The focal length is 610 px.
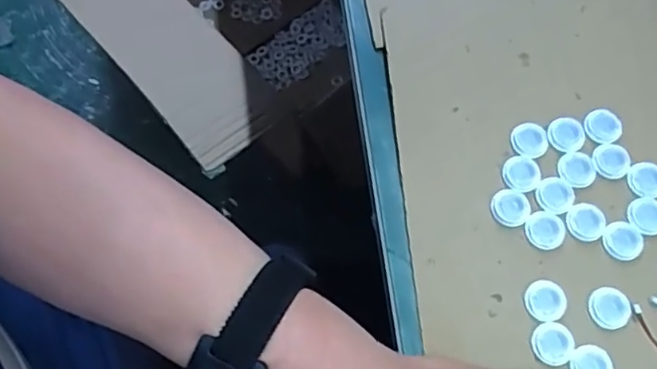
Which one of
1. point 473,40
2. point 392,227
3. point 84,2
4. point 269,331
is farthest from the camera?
point 84,2

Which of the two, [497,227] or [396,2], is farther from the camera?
[396,2]

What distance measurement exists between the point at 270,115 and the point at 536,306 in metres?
0.590

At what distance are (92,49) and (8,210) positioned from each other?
1.016 meters

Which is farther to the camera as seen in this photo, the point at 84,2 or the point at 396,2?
the point at 84,2

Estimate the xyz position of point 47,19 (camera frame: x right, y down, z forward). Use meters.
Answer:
(-0.568, -0.333, 1.233)

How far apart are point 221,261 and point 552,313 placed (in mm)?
189

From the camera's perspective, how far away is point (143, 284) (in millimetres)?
278

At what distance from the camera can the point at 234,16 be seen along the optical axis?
122.1 centimetres

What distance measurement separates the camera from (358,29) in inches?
16.21

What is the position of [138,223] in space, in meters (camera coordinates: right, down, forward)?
(-0.087, 0.018, 0.280)

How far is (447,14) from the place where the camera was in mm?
406

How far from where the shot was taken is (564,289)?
1.140ft

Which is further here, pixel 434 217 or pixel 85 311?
pixel 434 217

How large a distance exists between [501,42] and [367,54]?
0.292 ft

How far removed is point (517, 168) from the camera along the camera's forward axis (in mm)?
371

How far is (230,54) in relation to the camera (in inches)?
35.89

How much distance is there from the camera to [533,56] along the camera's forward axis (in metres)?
0.402

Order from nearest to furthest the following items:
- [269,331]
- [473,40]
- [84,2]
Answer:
[269,331], [473,40], [84,2]

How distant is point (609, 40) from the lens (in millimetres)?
404

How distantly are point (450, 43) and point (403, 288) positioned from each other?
165 mm

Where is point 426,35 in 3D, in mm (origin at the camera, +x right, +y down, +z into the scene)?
(65, -99, 401)

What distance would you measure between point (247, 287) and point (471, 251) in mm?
142
